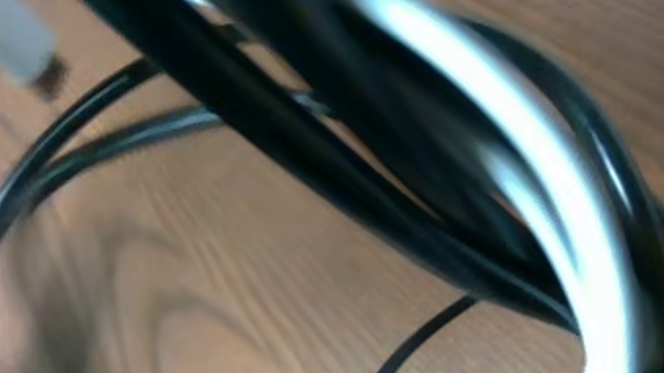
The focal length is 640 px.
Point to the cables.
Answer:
(588, 270)

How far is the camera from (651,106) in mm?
295

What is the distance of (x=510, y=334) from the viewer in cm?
28.2

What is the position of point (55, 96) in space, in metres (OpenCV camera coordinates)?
(-0.266, -0.087, 0.654)

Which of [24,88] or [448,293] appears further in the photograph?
[24,88]

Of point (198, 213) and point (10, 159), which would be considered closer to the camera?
point (198, 213)

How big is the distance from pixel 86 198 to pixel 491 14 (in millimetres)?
349

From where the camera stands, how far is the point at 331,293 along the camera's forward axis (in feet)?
1.151

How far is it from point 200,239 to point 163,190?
69 millimetres

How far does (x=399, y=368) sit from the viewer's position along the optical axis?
0.307 m

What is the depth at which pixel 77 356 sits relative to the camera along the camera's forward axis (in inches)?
17.61

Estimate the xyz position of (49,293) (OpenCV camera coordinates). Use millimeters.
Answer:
(-209, 81, 500)

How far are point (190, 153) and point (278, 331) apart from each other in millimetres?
180

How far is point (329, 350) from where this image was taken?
0.334 metres

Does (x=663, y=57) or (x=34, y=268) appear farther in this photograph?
(x=34, y=268)

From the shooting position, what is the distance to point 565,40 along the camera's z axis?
0.342 meters

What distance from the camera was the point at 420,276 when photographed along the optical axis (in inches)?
12.75

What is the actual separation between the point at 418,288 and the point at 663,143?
138mm
